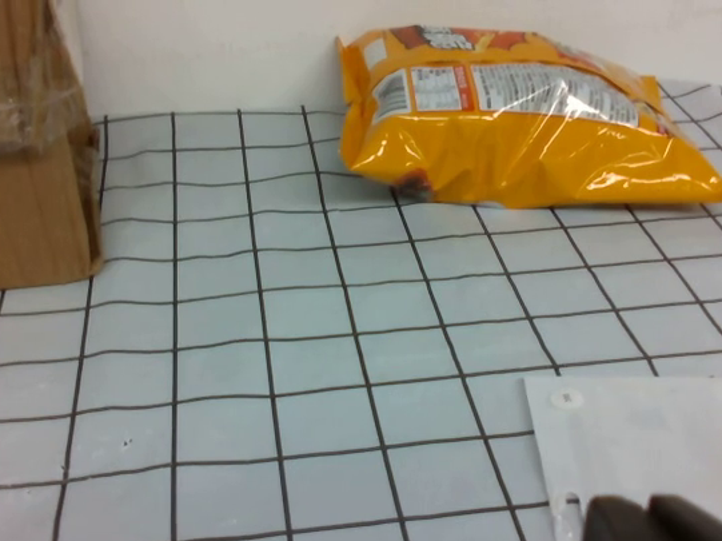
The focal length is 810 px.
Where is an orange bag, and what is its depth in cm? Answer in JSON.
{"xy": [523, 115], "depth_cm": 50.4}
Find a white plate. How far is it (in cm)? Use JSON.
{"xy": [655, 433], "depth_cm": 39.8}
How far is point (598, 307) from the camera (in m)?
0.470
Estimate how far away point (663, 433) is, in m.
0.398
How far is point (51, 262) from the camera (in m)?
0.457
